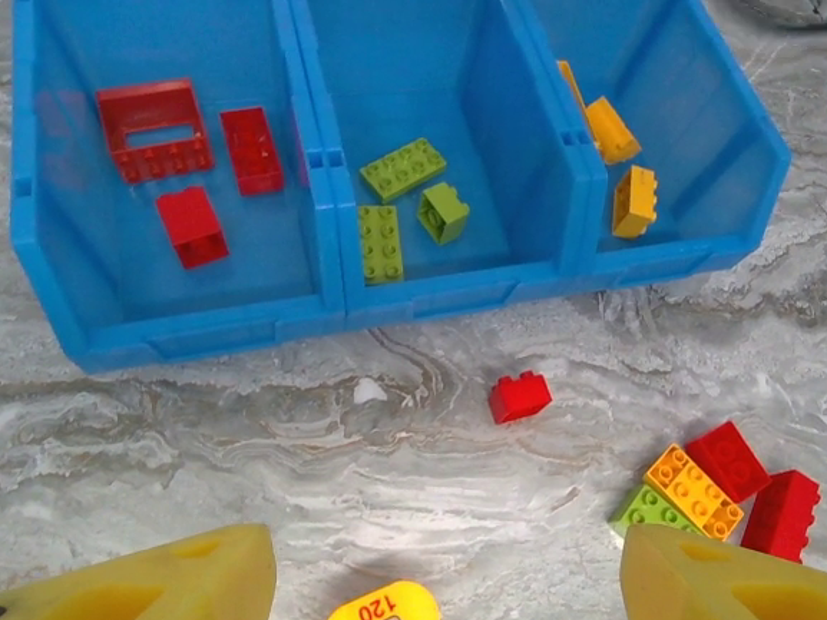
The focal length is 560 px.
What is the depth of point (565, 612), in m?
0.342
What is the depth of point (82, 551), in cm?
31.1
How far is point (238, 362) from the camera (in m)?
0.369
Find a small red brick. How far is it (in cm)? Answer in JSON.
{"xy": [519, 397], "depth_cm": 35.9}
